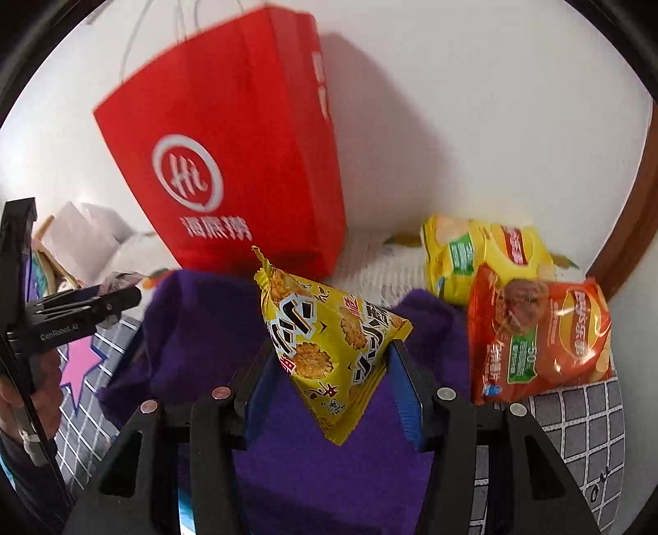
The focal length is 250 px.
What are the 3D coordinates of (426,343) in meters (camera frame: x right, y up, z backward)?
(0.076, -0.053, -0.195)

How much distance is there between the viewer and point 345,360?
0.093 metres

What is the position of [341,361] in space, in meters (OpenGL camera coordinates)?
(0.002, -0.030, -0.092)

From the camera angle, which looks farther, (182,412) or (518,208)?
(518,208)

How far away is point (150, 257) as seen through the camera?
1.219ft

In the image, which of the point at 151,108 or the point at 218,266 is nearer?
the point at 151,108

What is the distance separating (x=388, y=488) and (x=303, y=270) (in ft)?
0.721

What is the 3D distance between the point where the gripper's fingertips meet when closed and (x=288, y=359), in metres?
0.042

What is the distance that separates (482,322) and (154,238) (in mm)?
549

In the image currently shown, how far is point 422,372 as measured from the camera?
0.085 metres

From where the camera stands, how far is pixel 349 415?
0.099m

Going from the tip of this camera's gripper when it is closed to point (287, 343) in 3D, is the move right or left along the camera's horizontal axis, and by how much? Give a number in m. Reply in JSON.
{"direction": "left", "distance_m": 0.018}

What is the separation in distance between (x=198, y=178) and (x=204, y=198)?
0.022 m

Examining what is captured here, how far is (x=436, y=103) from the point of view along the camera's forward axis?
7.80 inches

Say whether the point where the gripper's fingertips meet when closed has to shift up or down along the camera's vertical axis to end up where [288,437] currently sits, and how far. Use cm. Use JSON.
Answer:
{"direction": "down", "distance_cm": 9.3}

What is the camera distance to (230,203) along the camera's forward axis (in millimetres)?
204

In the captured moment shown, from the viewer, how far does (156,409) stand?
0.059m

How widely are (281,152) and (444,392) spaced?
173 mm

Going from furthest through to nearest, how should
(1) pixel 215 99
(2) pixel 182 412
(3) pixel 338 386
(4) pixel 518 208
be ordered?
(4) pixel 518 208 > (1) pixel 215 99 > (3) pixel 338 386 > (2) pixel 182 412

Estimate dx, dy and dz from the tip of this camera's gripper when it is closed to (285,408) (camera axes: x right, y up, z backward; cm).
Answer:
(-4.4, -7.4, -6.6)

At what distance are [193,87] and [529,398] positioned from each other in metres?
0.376

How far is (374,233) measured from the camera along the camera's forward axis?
1.109 ft

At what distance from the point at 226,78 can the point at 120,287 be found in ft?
0.618

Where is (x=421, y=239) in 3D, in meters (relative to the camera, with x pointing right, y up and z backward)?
(0.105, 0.049, -0.289)

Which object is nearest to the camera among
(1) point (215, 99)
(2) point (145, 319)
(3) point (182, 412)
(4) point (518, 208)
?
(3) point (182, 412)

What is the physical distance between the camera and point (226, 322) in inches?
10.01

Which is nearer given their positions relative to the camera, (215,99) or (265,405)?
(265,405)
